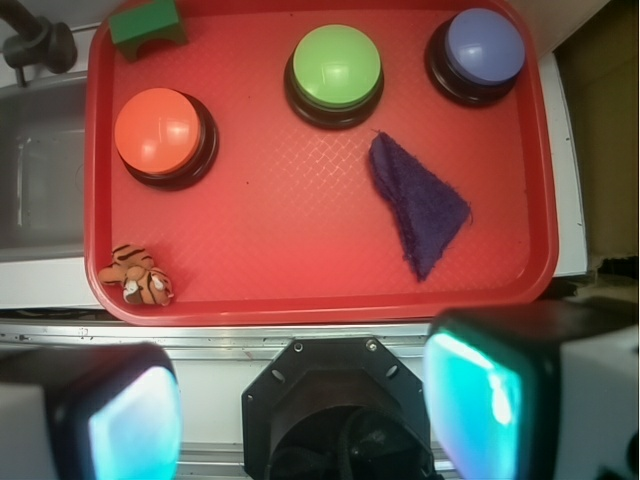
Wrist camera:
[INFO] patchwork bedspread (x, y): Not in frame
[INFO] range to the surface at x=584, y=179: 11.7 in
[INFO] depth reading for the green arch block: 10.7 in
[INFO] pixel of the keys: No keys visible
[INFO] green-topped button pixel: x=335, y=71
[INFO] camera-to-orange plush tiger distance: 10.5 in
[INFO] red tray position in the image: x=271, y=229
